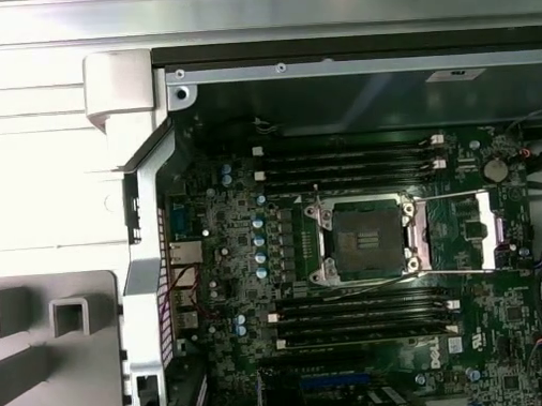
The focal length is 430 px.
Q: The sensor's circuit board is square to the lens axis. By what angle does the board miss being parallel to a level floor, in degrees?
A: Approx. 8 deg.
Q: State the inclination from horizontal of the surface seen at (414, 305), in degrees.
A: Approx. 7 deg.
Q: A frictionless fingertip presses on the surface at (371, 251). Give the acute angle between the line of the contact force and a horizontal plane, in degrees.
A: Approx. 89 deg.
